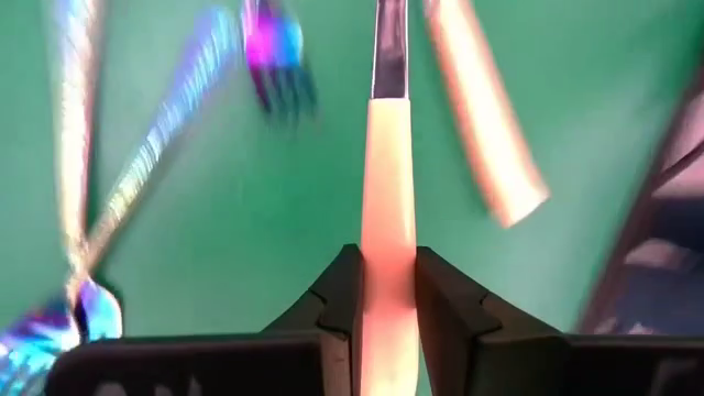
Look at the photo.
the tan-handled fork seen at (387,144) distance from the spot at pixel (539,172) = 130 mm
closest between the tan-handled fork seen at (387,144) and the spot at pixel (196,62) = The tan-handled fork seen at (387,144)
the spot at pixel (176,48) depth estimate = 137 mm
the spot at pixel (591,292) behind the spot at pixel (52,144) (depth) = 79 mm
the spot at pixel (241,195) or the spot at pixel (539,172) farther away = The spot at pixel (539,172)
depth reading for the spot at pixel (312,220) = 158 mm
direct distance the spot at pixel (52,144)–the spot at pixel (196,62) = 60 mm
